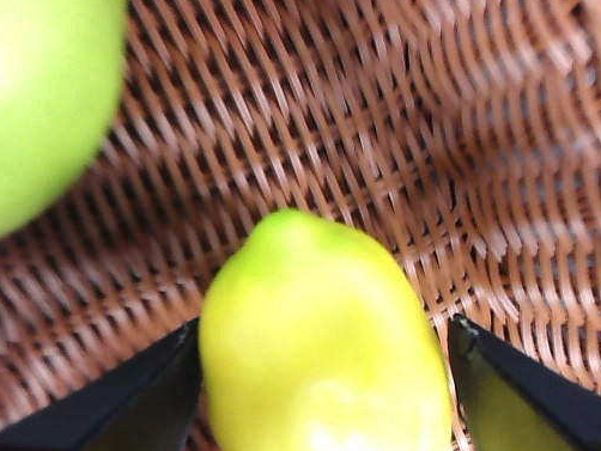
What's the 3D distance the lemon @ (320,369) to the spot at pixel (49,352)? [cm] about 9.0 cm
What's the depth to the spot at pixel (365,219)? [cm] about 16.5 cm
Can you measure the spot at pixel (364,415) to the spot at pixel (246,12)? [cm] about 11.0 cm
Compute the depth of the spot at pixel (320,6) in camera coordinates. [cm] about 15.4 cm
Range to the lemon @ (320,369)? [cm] about 10.7 cm
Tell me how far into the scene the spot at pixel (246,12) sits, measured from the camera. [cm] about 15.2 cm
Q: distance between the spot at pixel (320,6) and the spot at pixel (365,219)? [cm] about 6.3 cm
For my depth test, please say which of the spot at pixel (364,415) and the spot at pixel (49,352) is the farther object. the spot at pixel (49,352)
